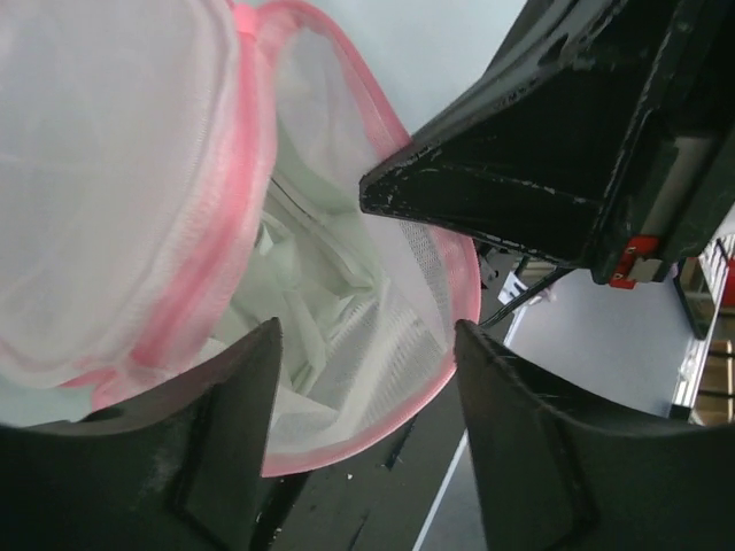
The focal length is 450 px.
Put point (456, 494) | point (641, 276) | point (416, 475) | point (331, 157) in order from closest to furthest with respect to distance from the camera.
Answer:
point (641, 276)
point (331, 157)
point (416, 475)
point (456, 494)

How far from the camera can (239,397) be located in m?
0.102

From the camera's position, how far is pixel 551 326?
455 millimetres

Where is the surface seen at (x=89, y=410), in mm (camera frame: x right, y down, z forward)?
(-140, 65, 221)

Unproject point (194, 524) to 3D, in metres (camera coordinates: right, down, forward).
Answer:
(-0.031, 0.042, 0.077)

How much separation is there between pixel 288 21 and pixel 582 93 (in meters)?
0.099

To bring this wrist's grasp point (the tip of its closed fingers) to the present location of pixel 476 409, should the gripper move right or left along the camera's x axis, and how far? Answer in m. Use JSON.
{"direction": "right", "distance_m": 0.029}

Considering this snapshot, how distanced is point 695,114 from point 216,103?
0.431 feet

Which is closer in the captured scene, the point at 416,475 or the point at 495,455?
the point at 495,455

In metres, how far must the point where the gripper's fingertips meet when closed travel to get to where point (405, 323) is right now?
0.037

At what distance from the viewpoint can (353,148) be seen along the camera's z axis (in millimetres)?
169

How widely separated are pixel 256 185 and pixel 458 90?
291 millimetres

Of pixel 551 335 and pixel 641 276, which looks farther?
pixel 551 335

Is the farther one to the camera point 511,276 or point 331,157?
point 511,276

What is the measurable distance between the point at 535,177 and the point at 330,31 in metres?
0.085

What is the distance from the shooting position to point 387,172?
156 mm

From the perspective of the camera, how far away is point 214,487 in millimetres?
86

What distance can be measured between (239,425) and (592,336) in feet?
1.604

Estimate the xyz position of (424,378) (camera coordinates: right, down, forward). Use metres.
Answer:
(0.020, 0.038, 0.173)

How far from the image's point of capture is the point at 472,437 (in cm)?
12.3

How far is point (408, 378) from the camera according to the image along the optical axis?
0.576 ft

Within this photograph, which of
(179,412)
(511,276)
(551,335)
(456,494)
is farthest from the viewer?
(551,335)

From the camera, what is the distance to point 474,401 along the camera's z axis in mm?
119

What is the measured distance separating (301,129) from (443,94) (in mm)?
226

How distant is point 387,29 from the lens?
1.088 ft

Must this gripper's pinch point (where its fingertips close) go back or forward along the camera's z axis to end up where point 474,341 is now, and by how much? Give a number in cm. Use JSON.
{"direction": "back", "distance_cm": 2.9}

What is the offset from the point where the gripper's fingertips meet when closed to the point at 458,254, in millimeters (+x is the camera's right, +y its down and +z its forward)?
(34, -27, 18)
